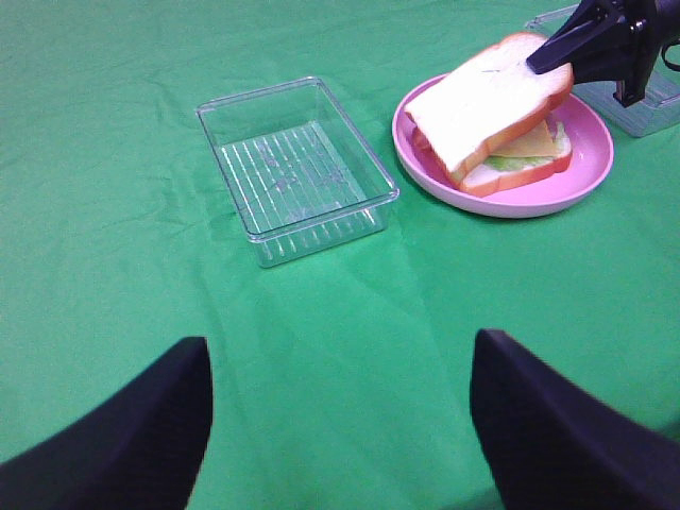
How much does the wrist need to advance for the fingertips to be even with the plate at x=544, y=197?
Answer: 36.8 cm
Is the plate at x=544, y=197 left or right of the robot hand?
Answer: Right
